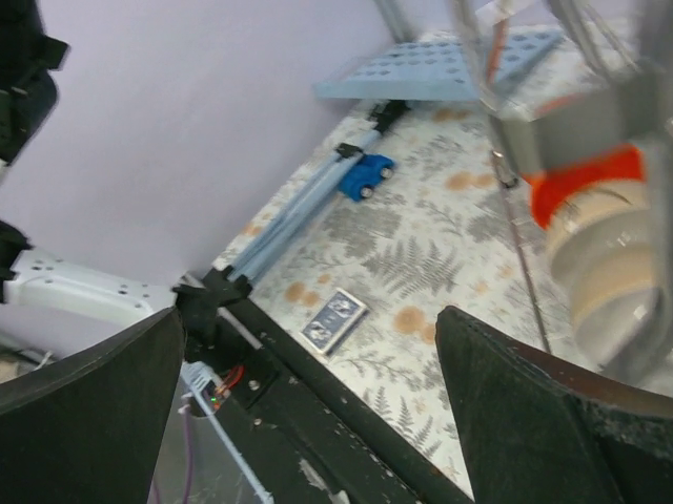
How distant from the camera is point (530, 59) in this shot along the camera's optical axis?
0.734m

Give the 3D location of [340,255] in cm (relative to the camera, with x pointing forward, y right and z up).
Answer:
(72.7, 0.5, -0.6)

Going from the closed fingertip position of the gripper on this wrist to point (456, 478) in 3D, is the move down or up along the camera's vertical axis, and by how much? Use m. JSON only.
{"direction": "down", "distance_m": 0.200}

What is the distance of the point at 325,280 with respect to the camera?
27.87 inches

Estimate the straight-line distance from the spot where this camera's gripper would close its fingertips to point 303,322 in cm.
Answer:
53.6

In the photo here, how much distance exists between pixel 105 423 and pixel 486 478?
87 mm

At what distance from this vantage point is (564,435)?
0.075 metres

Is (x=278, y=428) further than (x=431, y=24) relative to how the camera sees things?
No

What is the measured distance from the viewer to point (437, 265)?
61.6 cm

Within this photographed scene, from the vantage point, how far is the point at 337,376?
58.9 cm

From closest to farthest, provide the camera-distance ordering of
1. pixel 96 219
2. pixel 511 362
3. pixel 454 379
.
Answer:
pixel 511 362
pixel 454 379
pixel 96 219

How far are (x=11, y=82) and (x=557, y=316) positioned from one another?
1.821ft

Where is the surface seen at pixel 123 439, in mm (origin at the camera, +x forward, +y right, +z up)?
(98, -48, -42)

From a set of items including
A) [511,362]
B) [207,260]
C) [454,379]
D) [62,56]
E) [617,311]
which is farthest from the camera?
[207,260]

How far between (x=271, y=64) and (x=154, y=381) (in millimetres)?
897

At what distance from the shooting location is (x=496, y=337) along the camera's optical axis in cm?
11.2

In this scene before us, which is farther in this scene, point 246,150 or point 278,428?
point 246,150

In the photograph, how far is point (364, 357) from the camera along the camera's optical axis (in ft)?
1.919

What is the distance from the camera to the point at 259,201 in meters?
0.988

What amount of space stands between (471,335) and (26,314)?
922mm

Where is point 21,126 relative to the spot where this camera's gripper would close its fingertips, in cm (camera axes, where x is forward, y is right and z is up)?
(22.9, -26.5, 12.9)

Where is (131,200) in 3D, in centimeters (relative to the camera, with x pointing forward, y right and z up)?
(83.1, -38.4, 9.7)

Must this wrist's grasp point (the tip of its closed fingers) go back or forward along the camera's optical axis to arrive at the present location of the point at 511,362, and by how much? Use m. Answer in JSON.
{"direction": "back", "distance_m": 0.054}

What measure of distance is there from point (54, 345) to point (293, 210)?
1.803ft

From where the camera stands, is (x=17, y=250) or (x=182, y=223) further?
(x=182, y=223)

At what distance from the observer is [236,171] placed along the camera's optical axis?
936 millimetres

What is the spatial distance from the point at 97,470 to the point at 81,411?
15 mm
